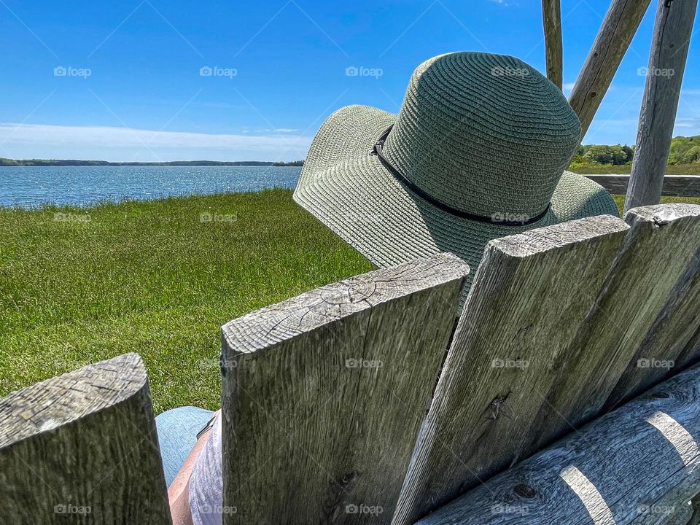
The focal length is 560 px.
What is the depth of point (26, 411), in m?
0.281
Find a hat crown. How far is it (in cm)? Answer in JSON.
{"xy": [483, 134], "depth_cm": 60.1}
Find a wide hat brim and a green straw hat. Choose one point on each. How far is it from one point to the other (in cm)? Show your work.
Wide hat brim: pixel (399, 208), depth ~ 65.0 cm
Green straw hat: pixel (449, 164), depth ~ 62.4 cm
Gap across the image ~ 7.1 cm
Depth gap = 65.0 - 62.4 = 2.6 cm
Total distance = sqrt(gap across the image**2 + depth gap**2) = sqrt(7.1**2 + 2.6**2) = 7.6 cm
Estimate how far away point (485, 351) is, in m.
0.376
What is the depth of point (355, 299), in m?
0.320
